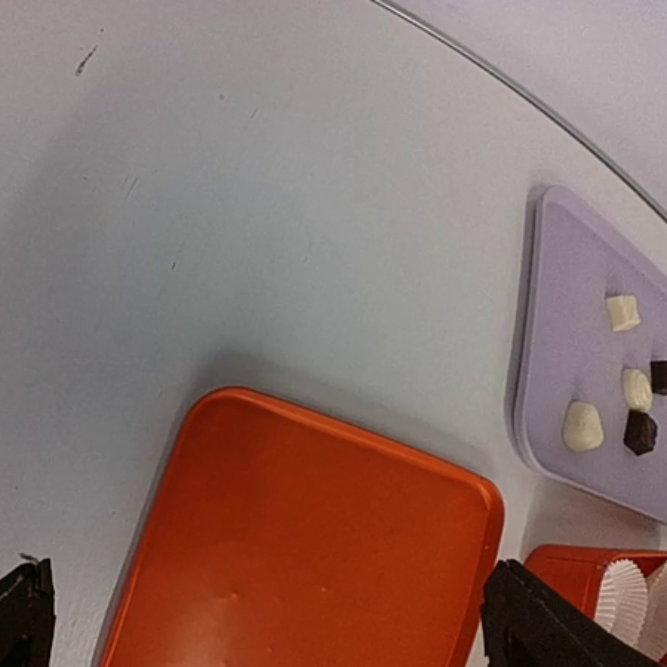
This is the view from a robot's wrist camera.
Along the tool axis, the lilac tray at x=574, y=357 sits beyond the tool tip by 213 millimetres.
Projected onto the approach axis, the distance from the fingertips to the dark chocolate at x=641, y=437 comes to 182 millimetres.
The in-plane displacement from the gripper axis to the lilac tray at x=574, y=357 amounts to 213 millimetres right and 54 millimetres down.
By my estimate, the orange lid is 222 millimetres from the camera.
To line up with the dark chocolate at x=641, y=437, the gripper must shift right.
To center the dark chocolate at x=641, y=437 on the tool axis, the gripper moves 278 millimetres right and 107 millimetres down.
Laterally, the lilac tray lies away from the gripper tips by 213 millimetres right.
